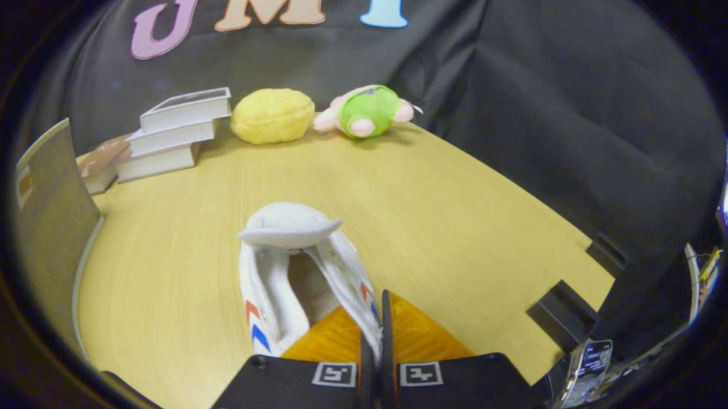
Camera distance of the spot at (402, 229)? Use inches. 10.1
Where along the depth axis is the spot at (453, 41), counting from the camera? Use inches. 29.2
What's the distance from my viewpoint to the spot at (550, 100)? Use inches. 23.7
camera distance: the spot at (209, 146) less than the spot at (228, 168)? nope
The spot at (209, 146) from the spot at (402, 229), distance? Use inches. 17.0
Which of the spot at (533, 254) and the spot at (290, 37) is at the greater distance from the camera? spot at (290, 37)
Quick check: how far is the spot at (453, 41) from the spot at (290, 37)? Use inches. 25.1
